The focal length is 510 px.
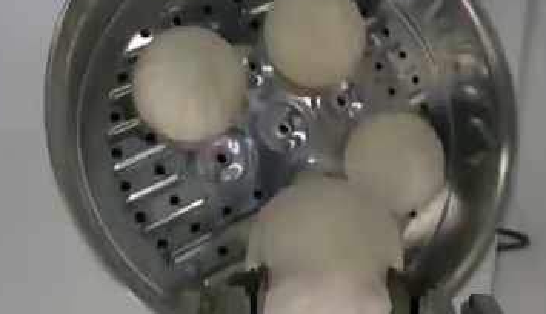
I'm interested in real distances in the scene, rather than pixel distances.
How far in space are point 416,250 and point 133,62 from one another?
0.806 ft

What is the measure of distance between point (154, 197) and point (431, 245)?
0.20 meters

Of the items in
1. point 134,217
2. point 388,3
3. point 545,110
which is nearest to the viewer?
point 134,217

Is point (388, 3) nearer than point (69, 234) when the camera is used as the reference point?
Yes

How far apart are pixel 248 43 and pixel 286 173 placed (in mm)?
103

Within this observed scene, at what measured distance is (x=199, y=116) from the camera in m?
0.34

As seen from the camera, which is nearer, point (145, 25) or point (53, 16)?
point (145, 25)

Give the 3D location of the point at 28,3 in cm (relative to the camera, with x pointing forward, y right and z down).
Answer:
(51.1, -23.7, -14.8)

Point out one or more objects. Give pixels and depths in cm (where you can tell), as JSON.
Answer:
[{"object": "steamer", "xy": [99, 62], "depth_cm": 34.9}, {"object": "held baozi", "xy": [326, 251]}]

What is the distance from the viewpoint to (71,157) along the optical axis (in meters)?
0.30

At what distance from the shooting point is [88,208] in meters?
0.30

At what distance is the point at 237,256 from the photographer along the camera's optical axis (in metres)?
0.36

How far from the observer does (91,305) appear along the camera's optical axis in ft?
1.53

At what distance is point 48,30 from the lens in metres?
0.51

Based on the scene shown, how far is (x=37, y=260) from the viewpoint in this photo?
1.521ft

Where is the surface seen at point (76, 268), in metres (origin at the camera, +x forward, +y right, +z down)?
(0.469, -0.177, 0.101)

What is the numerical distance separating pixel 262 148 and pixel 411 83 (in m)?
0.14

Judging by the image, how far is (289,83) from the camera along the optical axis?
0.38 metres
